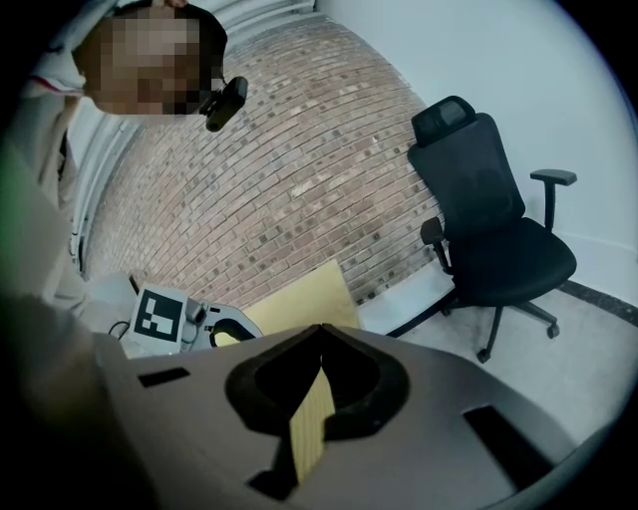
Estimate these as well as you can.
(1) What is the depth value of the spot at pixel (384, 298)?
Solution: About 83.3 centimeters.
(2) depth from camera for the spot at pixel (181, 256)
Solution: About 78.5 centimeters.
(3) I want to know how far the spot at pixel (292, 309) is from the camera.
Solution: About 37.9 centimeters.
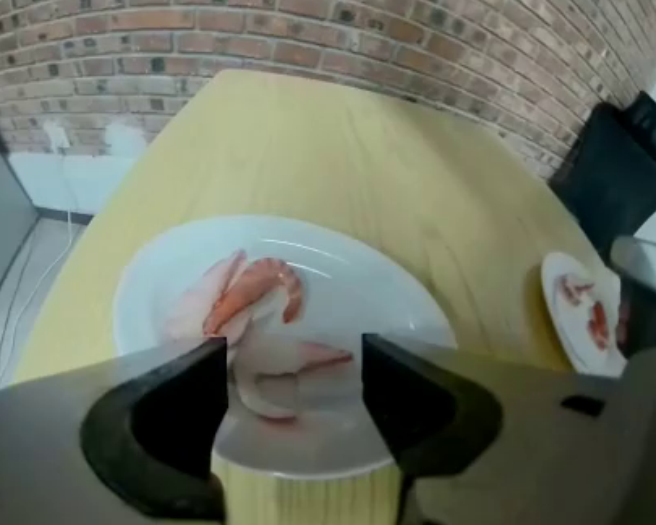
(4) What is the depth value of the spot at pixel (182, 326)?
Solution: About 12.4 centimeters.
(5) depth from camera for the spot at pixel (232, 182)
Solution: About 17.9 centimeters.
(6) I want to know how far the spot at pixel (285, 441) is from the camera.
Solution: About 9.9 centimeters.
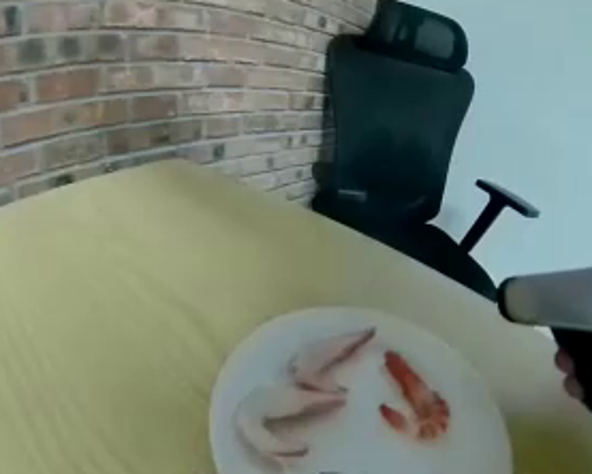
(7) What is the depth value of the spot at pixel (531, 270)?
Solution: About 110.8 centimeters.
(8) depth from camera for the spot at pixel (234, 188)
Solution: About 40.4 centimeters.
(9) I want to know how far the spot at pixel (248, 169) is from the camera.
Solution: About 93.1 centimeters.
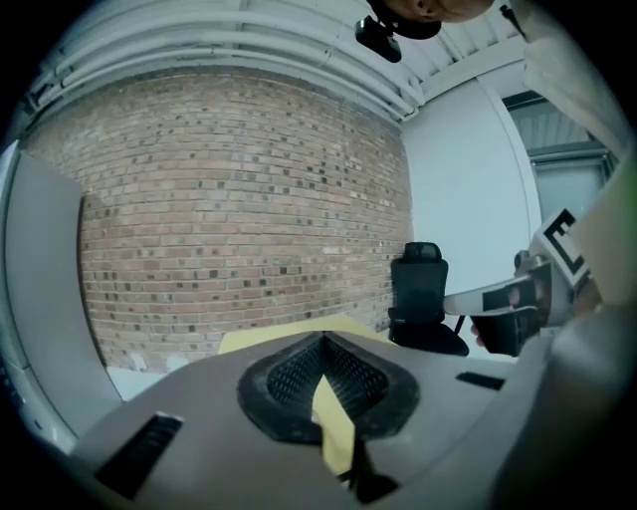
(10) What is the depth value of the spot at pixel (423, 202)?
Solution: About 131.7 centimeters.
(11) depth from camera for the spot at pixel (436, 183)
Solution: About 117.5 centimeters.
(12) I want to know how far the spot at pixel (315, 314) is from the camera.
Solution: About 94.8 centimeters.
